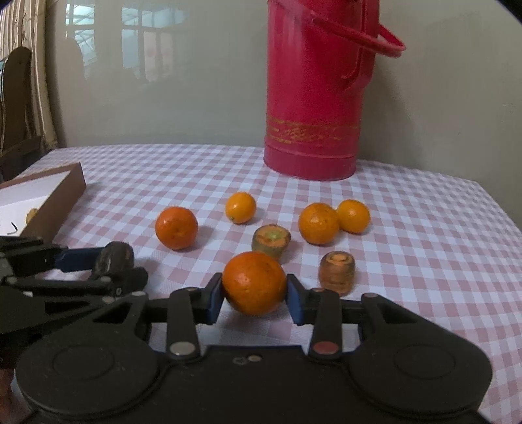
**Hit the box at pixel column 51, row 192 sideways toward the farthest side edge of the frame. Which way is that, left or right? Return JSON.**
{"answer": "right"}

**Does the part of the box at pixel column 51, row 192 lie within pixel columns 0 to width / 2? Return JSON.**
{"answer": "yes"}

